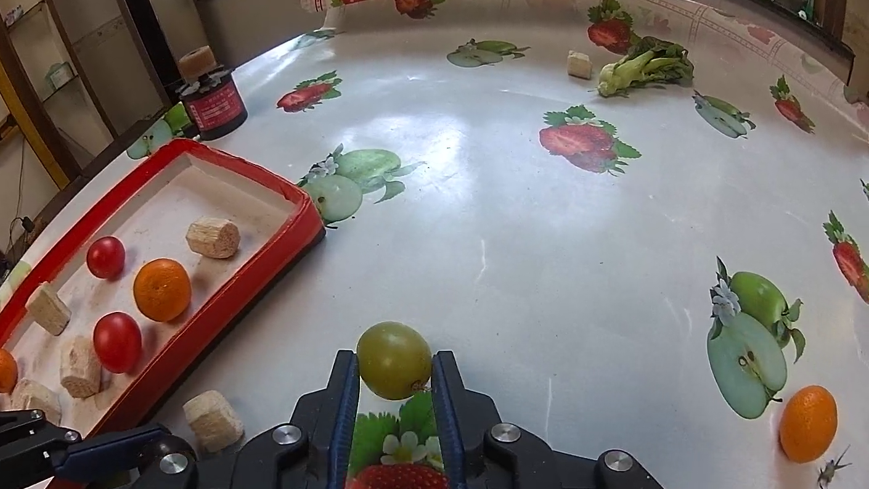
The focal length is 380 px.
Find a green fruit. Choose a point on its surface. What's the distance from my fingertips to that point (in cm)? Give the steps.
Where the fingertips would meet: pixel (395, 369), depth: about 12.9 cm
Green fruit: pixel (393, 359), depth: about 12.0 cm
Forward = object depth - fingertip depth = 12.0 - 12.9 = -0.9 cm
Right of the fingertips: about -0.1 cm
Down from the fingertips: about -0.6 cm
Straight-line distance = sqrt(forward^2 + right^2 + down^2) = sqrt((-0.9)^2 + (-0.1)^2 + (-0.6)^2) = 1.1 cm
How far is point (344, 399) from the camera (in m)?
0.10
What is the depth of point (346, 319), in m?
0.18
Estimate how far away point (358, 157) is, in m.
0.26
